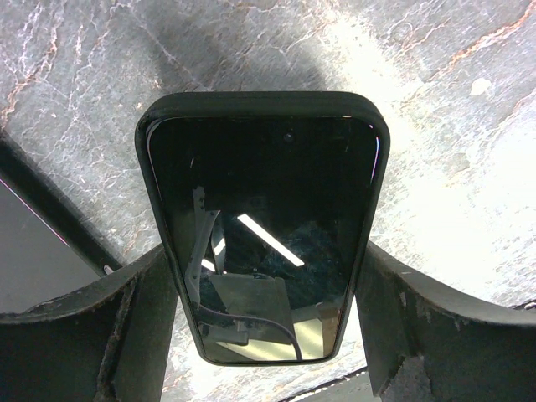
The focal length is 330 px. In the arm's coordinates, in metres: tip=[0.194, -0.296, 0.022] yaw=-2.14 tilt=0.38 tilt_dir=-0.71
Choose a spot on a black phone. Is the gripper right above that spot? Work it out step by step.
Black phone: at (259, 167)
Where the gripper would land: (269, 243)
Offset right in the image: about -0.003 m
Offset up in the image: about 0.050 m
Image right, in the arm's axes = (cos(yaw), sin(yaw)) = (cos(-2.14), sin(-2.14)) = (-0.539, -0.842)
Image up, in the arm's axes = (-sin(yaw), cos(yaw)) = (0.842, -0.539)
Move = offset right * image right + offset up * image up = -0.003 * (-0.539, -0.842) + 0.050 * (0.842, -0.539) = (0.044, -0.024) m
Target = tip + move = (0.194, -0.296) + (0.044, -0.024) = (0.238, -0.320) m
Length of the move = sqrt(0.044^2 + (-0.024)^2) = 0.050 m
Lined up (within 0.02 m)? 0.050 >= 0.02, so no
